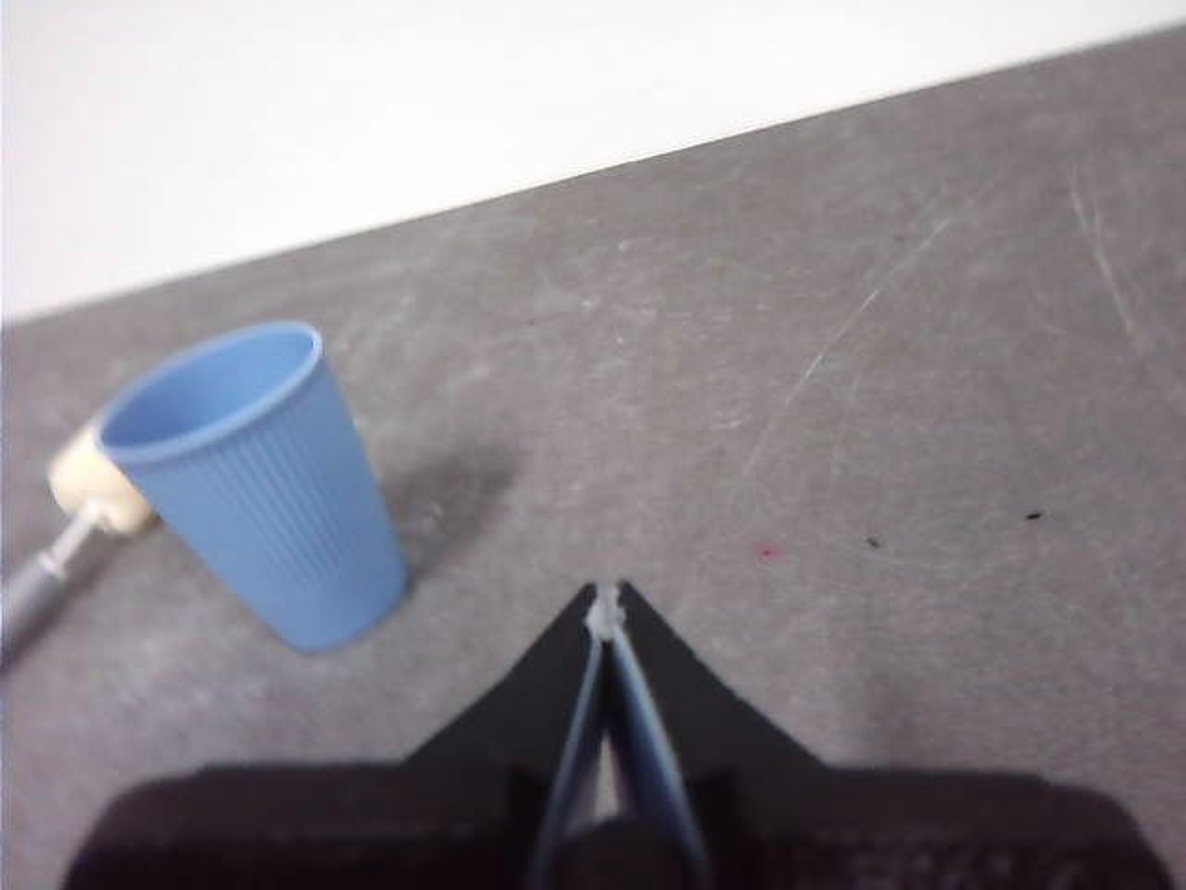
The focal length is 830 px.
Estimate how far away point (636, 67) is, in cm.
68.0
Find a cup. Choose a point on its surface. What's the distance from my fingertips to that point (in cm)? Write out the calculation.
Where the fingertips would meet: at (607, 603), depth ≈ 13.4 cm
Cup: at (260, 483), depth ≈ 26.5 cm
Forward = object depth - fingertip depth = 26.5 - 13.4 = 13.1 cm
Right of the fingertips ≈ -11.0 cm
Down from the fingertips ≈ -1.3 cm
Distance = √(forward² + right² + down²) = √(13.1² + (-11.0)² + (-1.3)²) = 17.2 cm
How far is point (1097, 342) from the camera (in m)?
0.344
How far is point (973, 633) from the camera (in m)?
0.251
